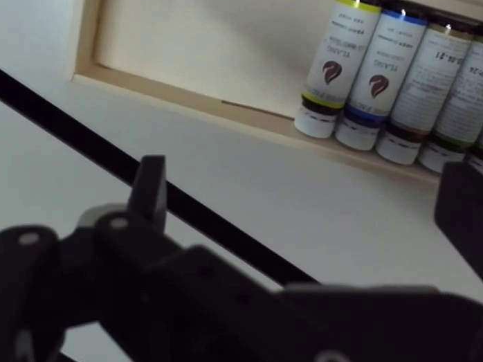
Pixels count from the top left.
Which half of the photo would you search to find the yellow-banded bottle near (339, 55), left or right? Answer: Right.
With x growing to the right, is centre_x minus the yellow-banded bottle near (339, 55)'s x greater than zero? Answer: No.
